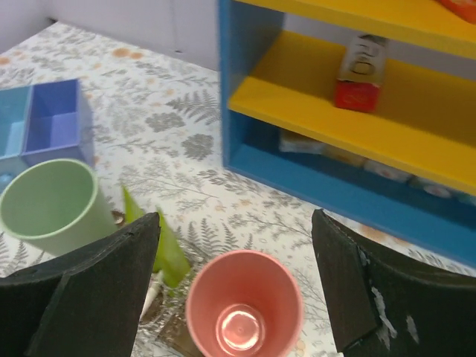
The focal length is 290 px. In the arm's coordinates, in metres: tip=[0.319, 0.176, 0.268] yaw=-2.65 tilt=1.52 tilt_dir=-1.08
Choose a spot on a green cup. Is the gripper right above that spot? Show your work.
Green cup: at (55, 208)
Where the gripper would land: (233, 319)
Error right in the image ≈ -0.201 m
Error up in the image ≈ 0.095 m
Image right, in the arm's axes = (cos(yaw), sin(yaw)) = (cos(-2.65), sin(-2.65)) = (-0.882, -0.472)
Image up, in the arm's axes = (-sin(yaw), cos(yaw)) = (0.472, -0.882)
Move = error right · image right + error up · image up = -0.201 · (-0.882, -0.472) + 0.095 · (0.472, -0.882) = (0.222, 0.011) m
Target = tip + move = (0.319, 0.176) + (0.222, 0.011) = (0.541, 0.187) m
Length of the move = √(0.222² + 0.011²) = 0.222 m
Lined up (within 0.02 m)? 0.222 ≥ 0.02, so no
